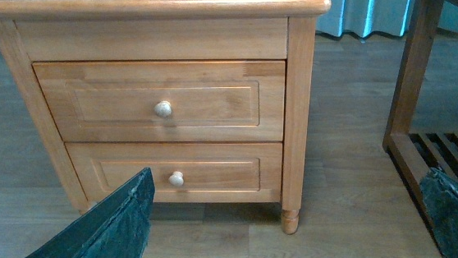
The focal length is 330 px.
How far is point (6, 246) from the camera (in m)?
0.666
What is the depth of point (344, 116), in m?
1.041
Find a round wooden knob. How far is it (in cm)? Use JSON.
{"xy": [162, 108], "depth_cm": 48.8}
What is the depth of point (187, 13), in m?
0.423
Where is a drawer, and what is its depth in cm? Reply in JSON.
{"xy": [221, 100], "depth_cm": 49.9}
